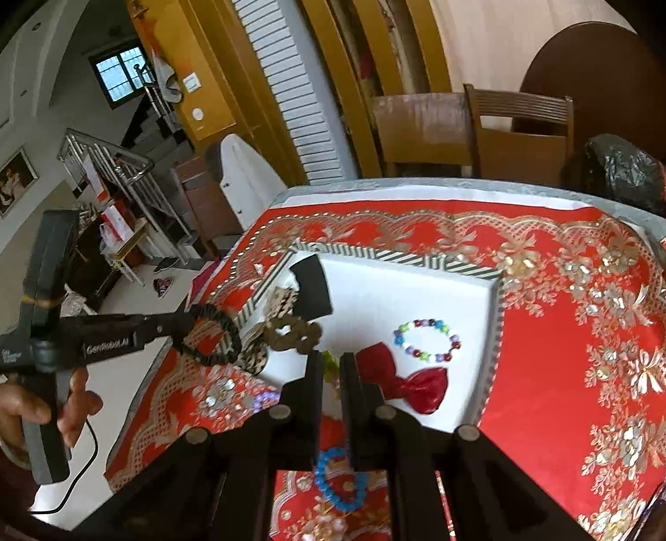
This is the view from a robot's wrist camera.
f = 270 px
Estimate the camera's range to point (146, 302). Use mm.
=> 1997 mm
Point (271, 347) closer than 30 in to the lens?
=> yep
